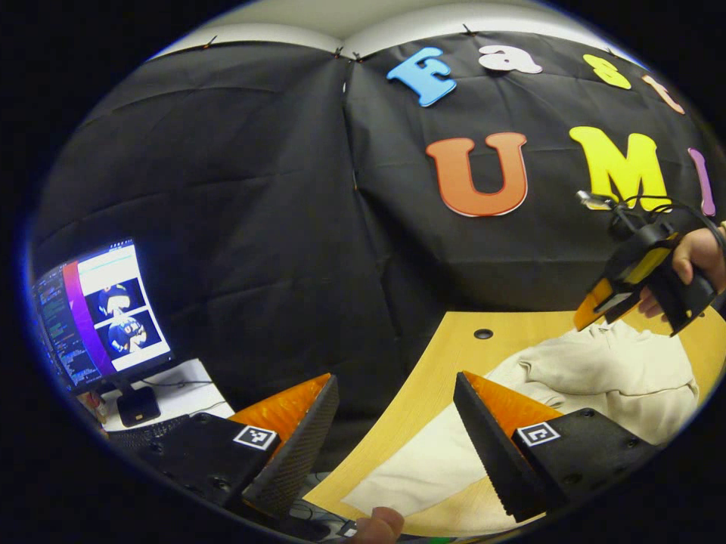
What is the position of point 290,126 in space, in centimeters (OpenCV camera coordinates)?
(-24.0, -49.3, 58.5)

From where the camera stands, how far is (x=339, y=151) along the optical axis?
0.709 meters

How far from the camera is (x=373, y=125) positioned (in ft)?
2.246

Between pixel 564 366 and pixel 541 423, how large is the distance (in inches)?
17.54

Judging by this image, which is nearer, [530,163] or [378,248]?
[530,163]

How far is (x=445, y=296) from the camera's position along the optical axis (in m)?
0.754

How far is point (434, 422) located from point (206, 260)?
63.1 cm

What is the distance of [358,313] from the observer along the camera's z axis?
80.7 centimetres

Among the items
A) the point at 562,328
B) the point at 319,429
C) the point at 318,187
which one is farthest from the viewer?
the point at 318,187

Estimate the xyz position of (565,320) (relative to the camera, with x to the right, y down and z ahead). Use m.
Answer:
(0.562, 0.157, 0.493)

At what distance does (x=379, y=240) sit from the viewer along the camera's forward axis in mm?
804

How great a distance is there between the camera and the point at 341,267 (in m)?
0.759

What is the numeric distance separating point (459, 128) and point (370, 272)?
0.614 metres

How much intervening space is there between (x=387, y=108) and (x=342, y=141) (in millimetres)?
212

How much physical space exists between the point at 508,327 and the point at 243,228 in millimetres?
774

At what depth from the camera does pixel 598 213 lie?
1.315ft

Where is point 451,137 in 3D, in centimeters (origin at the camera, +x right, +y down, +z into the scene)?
(25.0, -47.3, 60.0)

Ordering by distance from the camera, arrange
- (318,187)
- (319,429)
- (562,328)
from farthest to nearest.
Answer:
(318,187) > (562,328) > (319,429)

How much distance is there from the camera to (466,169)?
602mm

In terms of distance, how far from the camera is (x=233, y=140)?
0.501 meters

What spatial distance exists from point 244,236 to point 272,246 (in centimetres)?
8.5

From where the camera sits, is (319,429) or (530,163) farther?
(530,163)

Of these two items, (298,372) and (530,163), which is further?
(298,372)
